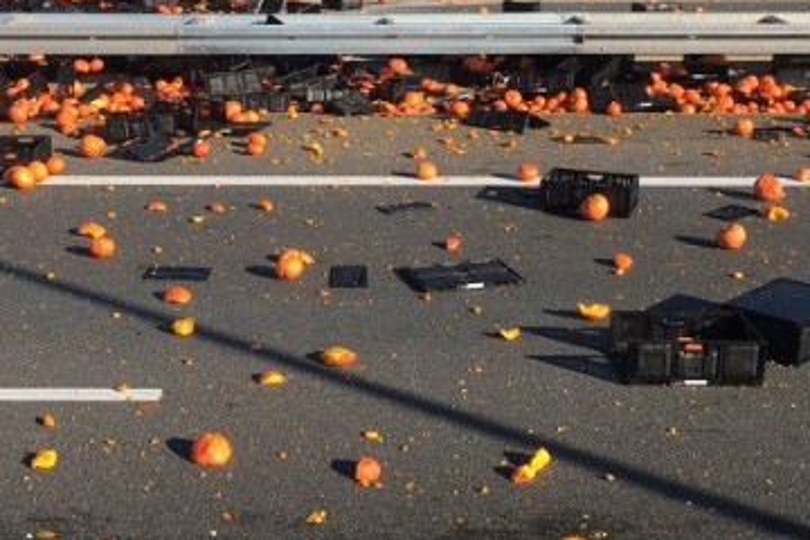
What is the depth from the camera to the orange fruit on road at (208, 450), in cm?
514.5
